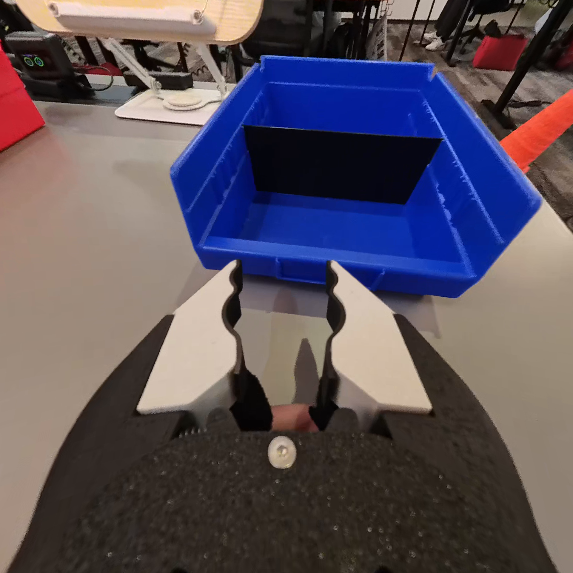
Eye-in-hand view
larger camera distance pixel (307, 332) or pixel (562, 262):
pixel (562, 262)
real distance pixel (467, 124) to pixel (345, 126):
18.8 centimeters
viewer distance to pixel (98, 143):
38.1 centimeters
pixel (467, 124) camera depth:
19.9 centimeters
